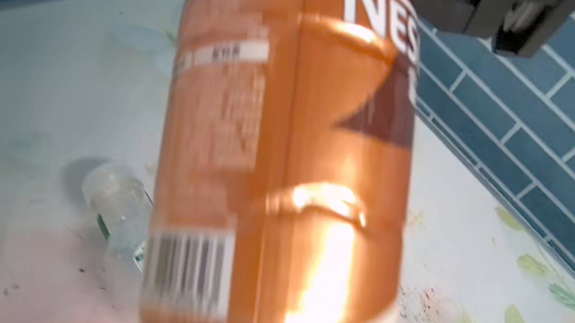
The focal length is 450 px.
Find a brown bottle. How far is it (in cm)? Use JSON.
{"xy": [285, 136], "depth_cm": 8.8}
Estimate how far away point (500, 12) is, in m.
0.124
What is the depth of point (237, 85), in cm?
9.2
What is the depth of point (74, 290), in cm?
32.7
